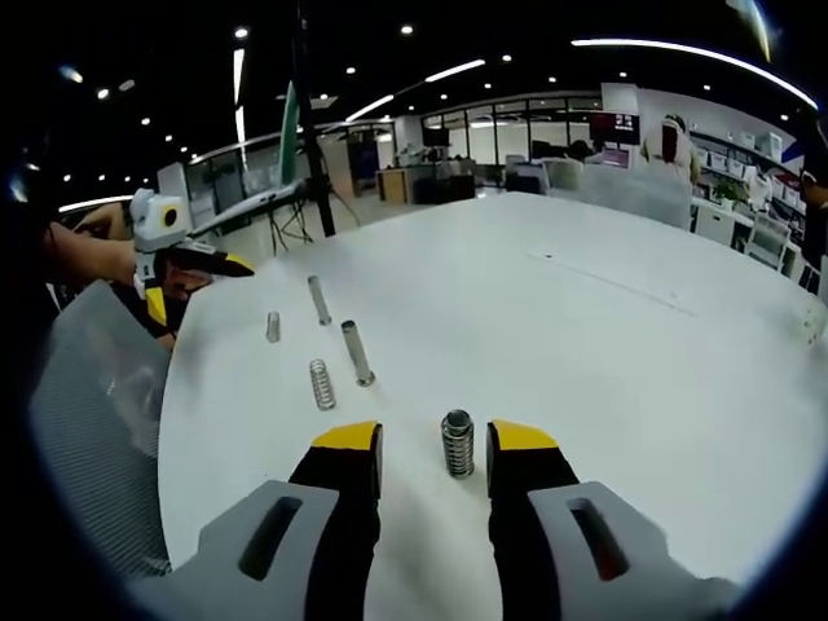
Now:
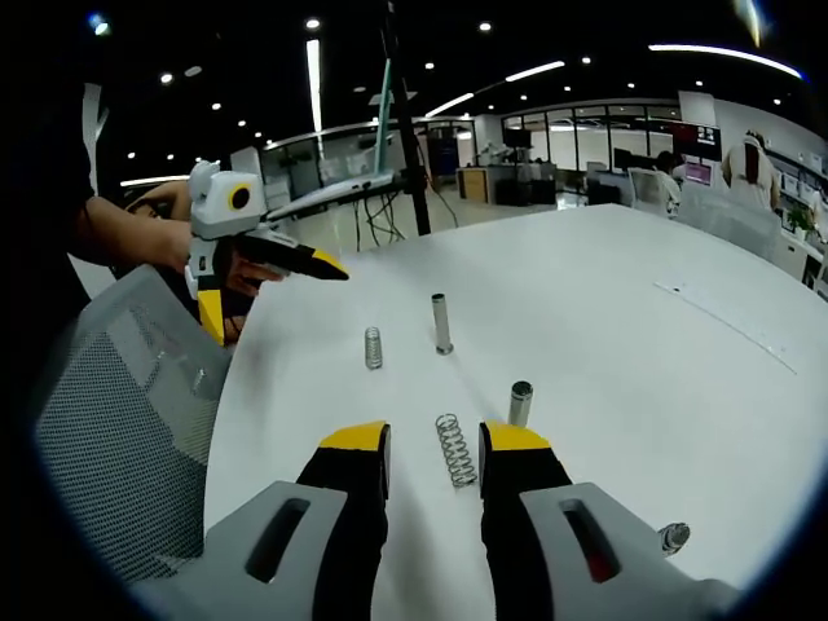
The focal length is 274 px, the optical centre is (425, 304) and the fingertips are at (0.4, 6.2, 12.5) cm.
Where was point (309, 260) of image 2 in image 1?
[224, 262]
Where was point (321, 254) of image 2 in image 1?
[233, 256]
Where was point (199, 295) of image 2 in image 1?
[147, 293]
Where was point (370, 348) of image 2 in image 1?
[271, 328]
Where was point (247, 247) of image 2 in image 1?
[177, 257]
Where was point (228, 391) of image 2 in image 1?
[170, 387]
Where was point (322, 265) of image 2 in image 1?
[234, 266]
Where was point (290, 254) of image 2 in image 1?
[209, 259]
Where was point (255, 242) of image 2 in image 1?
[183, 252]
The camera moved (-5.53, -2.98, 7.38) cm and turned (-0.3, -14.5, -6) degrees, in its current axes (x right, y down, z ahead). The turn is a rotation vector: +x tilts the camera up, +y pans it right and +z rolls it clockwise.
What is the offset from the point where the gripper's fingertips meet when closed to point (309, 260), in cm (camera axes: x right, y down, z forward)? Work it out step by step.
Same point in image 1: (224, 262)
Lens distortion: too large to triangulate
Estimated depth ≈ 27.5 cm
Right of the camera ≈ -12.4 cm
Down from the camera ≈ -4.8 cm
Offset = (right, down, depth) − fingertips = (-12.4, -4.8, 27.5) − (0.4, 6.2, 12.5) = (-12.8, -11.0, 15.0) cm
Would closing now pinch that exact spot? no
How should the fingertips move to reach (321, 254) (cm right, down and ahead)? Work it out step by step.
Same point in image 1: (233, 256)
Lens distortion: too large to triangulate
Estimated depth ≈ 28.7 cm
Right of the camera ≈ -11.5 cm
Down from the camera ≈ -5.6 cm
Offset = (right, down, depth) − fingertips = (-11.5, -5.6, 28.7) − (0.4, 6.2, 12.5) = (-11.9, -11.8, 16.2) cm
Would closing now pinch that exact spot? no
